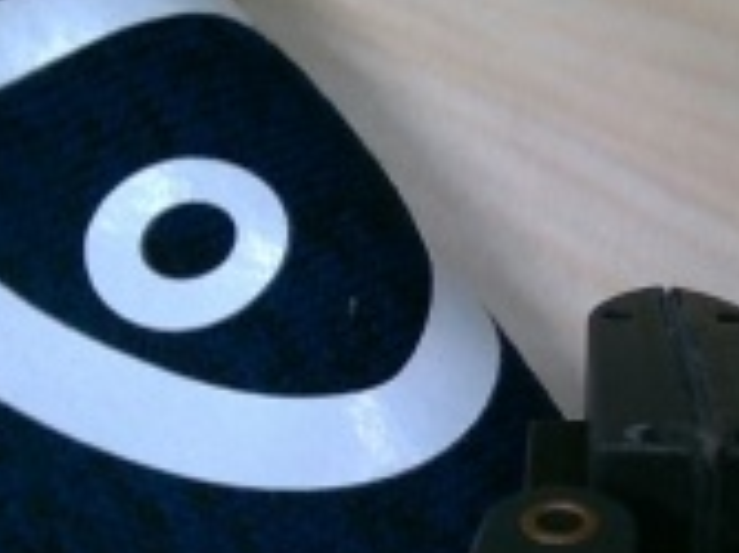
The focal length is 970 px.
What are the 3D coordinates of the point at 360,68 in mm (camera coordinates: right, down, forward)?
(-1, -34, 160)

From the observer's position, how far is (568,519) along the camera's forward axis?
70mm

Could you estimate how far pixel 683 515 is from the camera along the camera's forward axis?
2.85 inches

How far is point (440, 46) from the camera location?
0.156m

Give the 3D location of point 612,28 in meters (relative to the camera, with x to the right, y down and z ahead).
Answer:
(0.038, -0.039, 0.147)

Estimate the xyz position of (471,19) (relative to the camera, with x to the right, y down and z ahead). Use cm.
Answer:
(1.7, -4.1, 15.6)

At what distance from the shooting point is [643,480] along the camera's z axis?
7.3 centimetres

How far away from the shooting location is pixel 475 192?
14.3 centimetres

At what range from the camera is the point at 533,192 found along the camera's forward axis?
0.140 meters

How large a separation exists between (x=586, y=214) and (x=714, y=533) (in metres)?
0.070

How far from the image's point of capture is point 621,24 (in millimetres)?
147

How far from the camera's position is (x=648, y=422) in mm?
76

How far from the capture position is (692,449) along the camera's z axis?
0.236 ft
